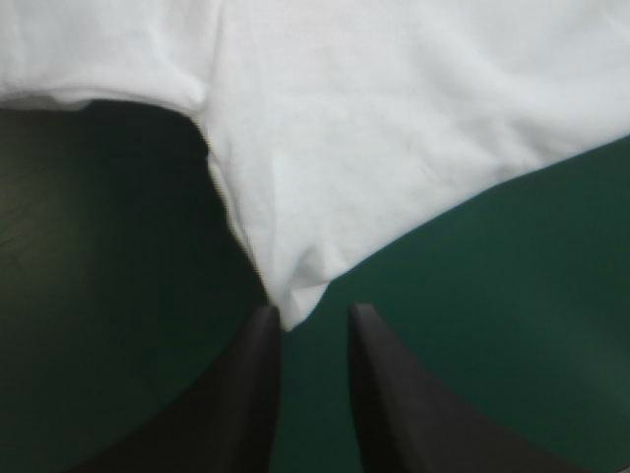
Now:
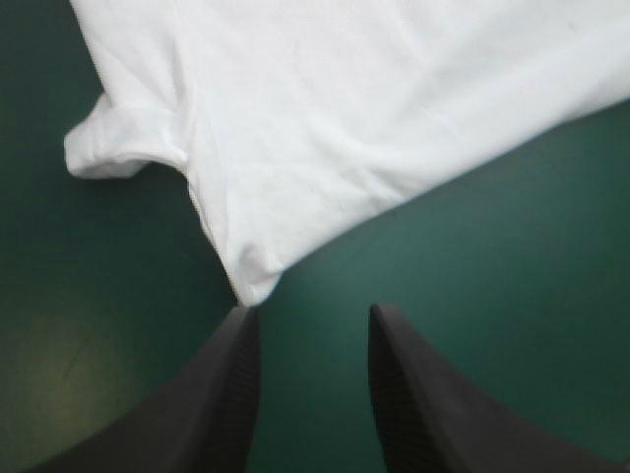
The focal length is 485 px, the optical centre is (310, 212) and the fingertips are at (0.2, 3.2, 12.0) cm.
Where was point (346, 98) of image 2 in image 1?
out of view
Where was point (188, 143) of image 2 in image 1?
[209, 66]
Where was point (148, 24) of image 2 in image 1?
out of view
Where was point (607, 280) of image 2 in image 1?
out of view
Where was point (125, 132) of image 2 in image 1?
[73, 34]
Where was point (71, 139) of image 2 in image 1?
out of view
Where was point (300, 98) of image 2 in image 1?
out of view
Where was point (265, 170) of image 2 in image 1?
[333, 108]
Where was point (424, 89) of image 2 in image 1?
out of view
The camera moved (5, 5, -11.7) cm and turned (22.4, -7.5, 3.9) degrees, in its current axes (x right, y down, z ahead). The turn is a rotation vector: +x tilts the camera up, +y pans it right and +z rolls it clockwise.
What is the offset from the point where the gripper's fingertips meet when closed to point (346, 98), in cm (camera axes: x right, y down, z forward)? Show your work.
Match in image 1: out of view, so can't triangulate
Depth by eye: about 27.5 cm
Right of the camera = (x - centre x) * depth / focal length = (346 - 310) * 27.5 / 485 = 2.0 cm
Down from the camera = (y - centre y) * depth / focal length = (98 - 212) * 27.5 / 485 = -6.5 cm
Offset = (right, down, depth) - fingertips = (2.0, -6.5, 27.5) - (0.2, 3.2, 12.0) = (1.8, -9.7, 15.5) cm
Between the fingers? no
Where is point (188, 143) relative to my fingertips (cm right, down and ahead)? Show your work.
Match in image 1: (209, 66)
Lens distortion: small
With the camera's turn undone = (209, 66) rotated by (-22.4, 7.5, -3.9) degrees = (274, 266)
Disparity in y = 266 - 143 = 123 px
Pixels from centre = 266 - 212 = 54 px
Depth = (focal length * move down - pixels from centre * move ahead) / disparity = (485 * 5 - 54 * (-11.7)) / 123 = (2425 - (-631.8)) / 123 = 3056.8 / 123 = 24.9 cm
Right of the camera = (x - centre x) * depth / focal length = (188 - 310) * 24.9 / 485 = -6.3 cm
Down from the camera = (y - centre y) * depth / focal length = (143 - 212) * 24.9 / 485 = -3.5 cm
Offset = (right, down, depth) - fingertips = (-6.3, -3.5, 24.9) - (0.2, 3.2, 12.0) = (-6.5, -6.7, 12.9) cm
Between the fingers? no
